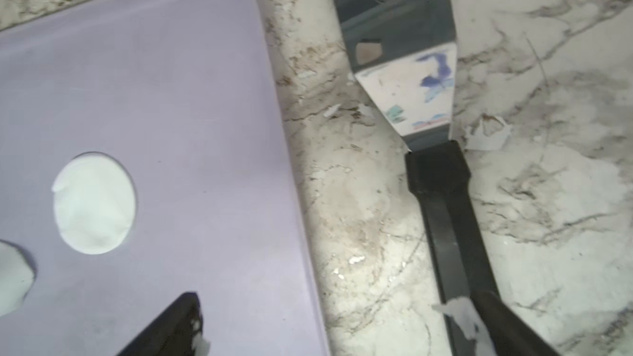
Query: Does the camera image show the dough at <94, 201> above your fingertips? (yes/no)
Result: yes
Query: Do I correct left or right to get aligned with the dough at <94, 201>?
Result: left
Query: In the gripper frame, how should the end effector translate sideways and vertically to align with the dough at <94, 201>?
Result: left 16.1 centimeters, down 4.7 centimeters
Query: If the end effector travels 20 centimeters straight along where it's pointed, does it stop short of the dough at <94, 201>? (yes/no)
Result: no
